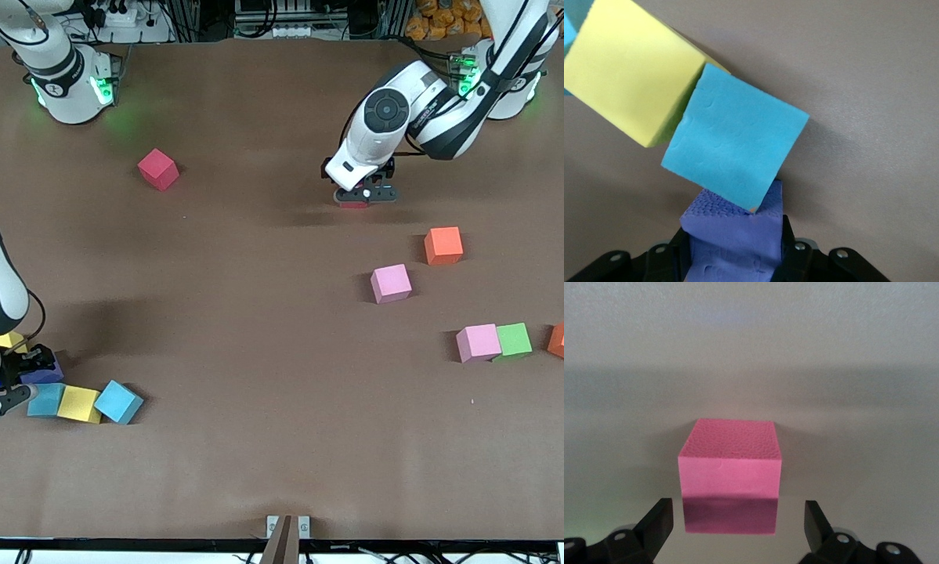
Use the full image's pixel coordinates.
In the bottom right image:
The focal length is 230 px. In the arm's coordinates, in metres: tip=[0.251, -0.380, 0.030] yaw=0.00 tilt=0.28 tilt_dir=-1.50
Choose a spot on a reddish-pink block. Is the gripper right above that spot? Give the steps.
Reddish-pink block: pixel (730, 469)
Where the gripper would land: (739, 511)
Error right in the picture ≈ -0.002 m
Error up in the picture ≈ 0.049 m
Picture right, in the arm's axes = (cos(yaw), sin(yaw)) = (cos(0.00), sin(0.00)) = (1.000, 0.000)
Picture up, in the arm's axes = (-sin(yaw), cos(yaw)) = (0.000, 1.000)
Move = error right × picture right + error up × picture up = -0.002 × (1.000, 0.000) + 0.049 × (0.000, 1.000) = (-0.002, 0.049) m
Goal = tip + move = (0.251, -0.380) + (-0.002, 0.049) = (0.249, -0.331) m
Length of the move = √((-0.002)² + 0.049²) = 0.049 m
Lined up (within 0.02 m)? 0.049 ≥ 0.02, so no
